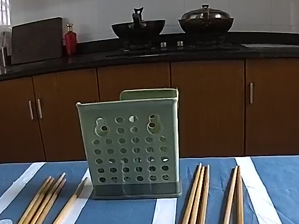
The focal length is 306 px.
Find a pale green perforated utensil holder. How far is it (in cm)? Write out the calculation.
Pixel: (135, 146)
Endpoints: (83, 145), (179, 143)
Span in pixels = sqrt((179 - 83)**2 + (145 - 143)**2) = 96 px
Actual span ~ 13.2 cm
Depth = focal length * actual span / span in pixels = 306 * 13.2 / 96 = 42.1 cm
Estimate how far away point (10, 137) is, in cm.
160.2
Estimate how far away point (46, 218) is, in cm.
38.4
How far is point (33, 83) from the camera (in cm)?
149.1
